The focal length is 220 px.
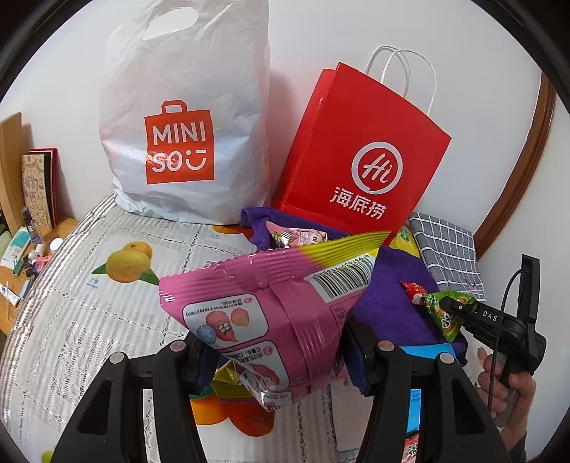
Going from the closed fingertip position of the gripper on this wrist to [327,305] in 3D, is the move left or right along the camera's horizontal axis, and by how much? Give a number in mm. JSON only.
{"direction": "right", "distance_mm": 18}

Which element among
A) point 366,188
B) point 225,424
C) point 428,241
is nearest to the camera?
point 225,424

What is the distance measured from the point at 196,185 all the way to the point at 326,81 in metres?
0.223

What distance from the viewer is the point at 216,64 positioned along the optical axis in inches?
5.93

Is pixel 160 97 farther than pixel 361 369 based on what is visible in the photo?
Yes

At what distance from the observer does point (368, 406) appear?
0.166 metres

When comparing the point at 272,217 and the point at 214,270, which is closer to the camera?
the point at 214,270

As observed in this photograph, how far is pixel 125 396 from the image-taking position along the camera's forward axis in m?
0.045

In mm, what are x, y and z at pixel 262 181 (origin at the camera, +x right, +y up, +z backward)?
(-26, 93, -297)

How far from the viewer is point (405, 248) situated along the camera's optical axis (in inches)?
15.34

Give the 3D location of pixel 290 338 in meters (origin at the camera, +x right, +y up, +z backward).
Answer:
(0.003, -0.033, -0.074)

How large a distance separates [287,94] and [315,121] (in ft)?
0.376

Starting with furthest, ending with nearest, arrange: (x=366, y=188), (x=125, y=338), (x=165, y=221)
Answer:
(x=366, y=188), (x=165, y=221), (x=125, y=338)

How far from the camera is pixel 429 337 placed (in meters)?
0.259

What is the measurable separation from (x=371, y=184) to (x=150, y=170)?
12.03 inches

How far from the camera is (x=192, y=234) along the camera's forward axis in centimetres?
27.5

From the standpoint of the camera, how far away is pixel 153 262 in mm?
217

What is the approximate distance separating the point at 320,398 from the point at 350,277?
147mm

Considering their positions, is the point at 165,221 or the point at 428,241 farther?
the point at 428,241

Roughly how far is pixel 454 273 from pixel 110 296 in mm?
635

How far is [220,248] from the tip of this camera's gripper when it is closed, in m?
0.165

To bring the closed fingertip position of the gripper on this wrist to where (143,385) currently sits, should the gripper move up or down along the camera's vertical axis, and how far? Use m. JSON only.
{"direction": "down", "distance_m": 0.018}

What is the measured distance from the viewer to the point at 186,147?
0.219 meters

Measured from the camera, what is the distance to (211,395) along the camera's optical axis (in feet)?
0.451

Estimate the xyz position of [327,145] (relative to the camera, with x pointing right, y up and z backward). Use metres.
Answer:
(0.061, 0.135, -0.264)

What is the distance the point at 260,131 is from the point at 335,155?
0.355 ft

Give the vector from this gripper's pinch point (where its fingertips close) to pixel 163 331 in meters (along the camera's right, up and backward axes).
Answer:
(-0.105, -0.040, -0.035)
